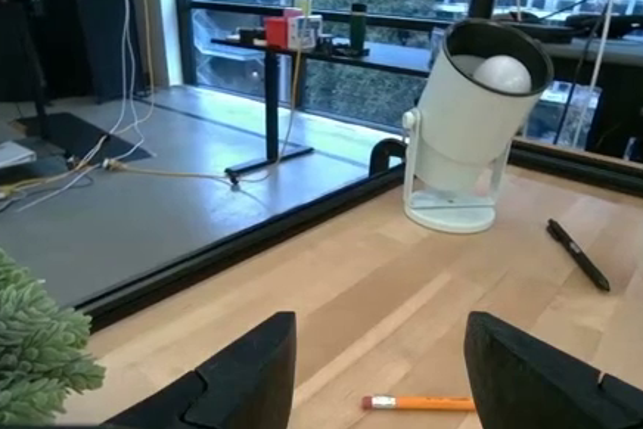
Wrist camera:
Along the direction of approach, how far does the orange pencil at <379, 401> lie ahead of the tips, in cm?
15.3
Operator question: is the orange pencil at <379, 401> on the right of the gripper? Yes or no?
yes
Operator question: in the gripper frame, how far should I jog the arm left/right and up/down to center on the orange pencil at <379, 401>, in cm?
right by 1.8; down by 13.4
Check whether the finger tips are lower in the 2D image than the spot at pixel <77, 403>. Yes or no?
no
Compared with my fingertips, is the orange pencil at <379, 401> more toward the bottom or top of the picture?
bottom
